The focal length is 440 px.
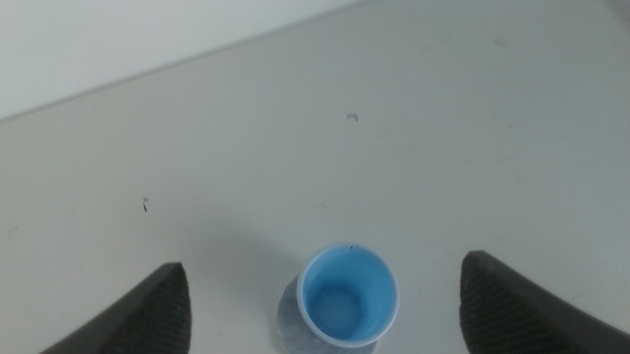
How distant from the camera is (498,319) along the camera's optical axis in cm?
9.9

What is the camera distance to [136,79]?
0.49m

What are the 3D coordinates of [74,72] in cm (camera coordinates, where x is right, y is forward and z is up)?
(-24.3, 44.3, 10.6)

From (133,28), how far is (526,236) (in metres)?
0.43

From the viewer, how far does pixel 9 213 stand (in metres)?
0.41

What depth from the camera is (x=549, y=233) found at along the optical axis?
0.45 m

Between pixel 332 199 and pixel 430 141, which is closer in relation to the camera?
pixel 332 199

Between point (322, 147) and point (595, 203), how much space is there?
0.29 meters

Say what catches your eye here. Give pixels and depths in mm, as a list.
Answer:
- cup (349, 295): 379 mm

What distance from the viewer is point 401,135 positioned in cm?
49.0

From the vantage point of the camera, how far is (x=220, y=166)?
0.45 m

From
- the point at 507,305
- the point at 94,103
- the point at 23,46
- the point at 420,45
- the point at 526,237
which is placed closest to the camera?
the point at 507,305

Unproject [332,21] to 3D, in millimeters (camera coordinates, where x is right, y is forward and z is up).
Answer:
(16, 563, 200)

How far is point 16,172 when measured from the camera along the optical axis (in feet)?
1.40

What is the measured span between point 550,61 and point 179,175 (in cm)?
47.0

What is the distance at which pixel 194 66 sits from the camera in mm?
508

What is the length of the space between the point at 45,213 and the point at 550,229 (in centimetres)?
48.4

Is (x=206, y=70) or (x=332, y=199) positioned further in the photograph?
(x=206, y=70)
